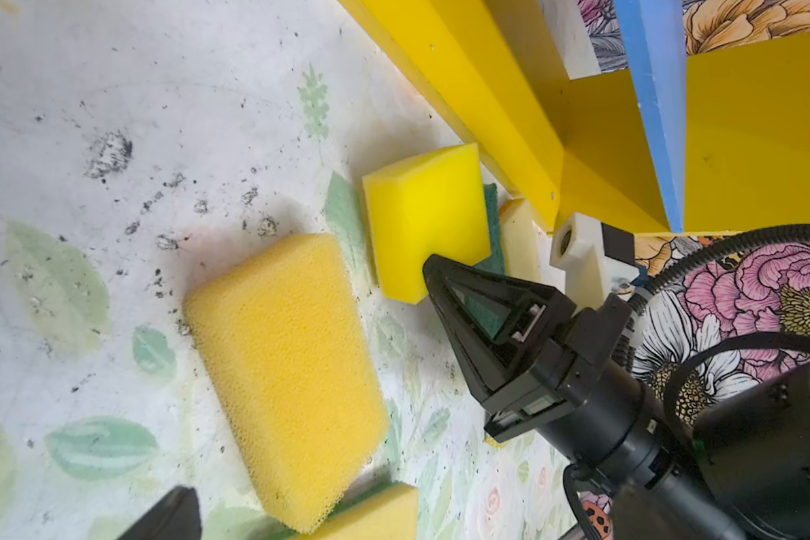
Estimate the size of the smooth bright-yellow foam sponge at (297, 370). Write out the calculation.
Real size ~ 11.5 cm
Edges: (252, 258), (346, 487)
Size in the image = sqrt((346 - 252)**2 + (487 - 258)**2) = 248 px
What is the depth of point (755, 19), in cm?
69.5
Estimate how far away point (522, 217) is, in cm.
43.4
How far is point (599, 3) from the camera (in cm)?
70.8
